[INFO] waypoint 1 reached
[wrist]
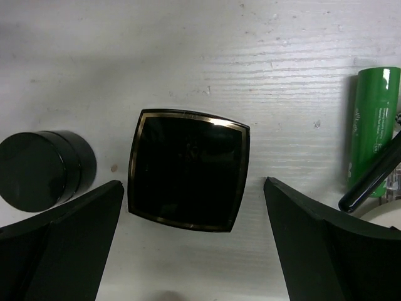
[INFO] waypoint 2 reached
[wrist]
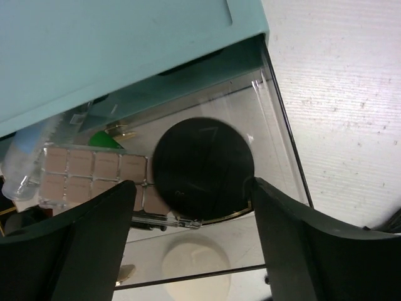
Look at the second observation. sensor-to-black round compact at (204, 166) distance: 159 mm.
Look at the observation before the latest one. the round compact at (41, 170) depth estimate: 133 mm.
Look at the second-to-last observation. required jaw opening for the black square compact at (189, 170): 67 mm.
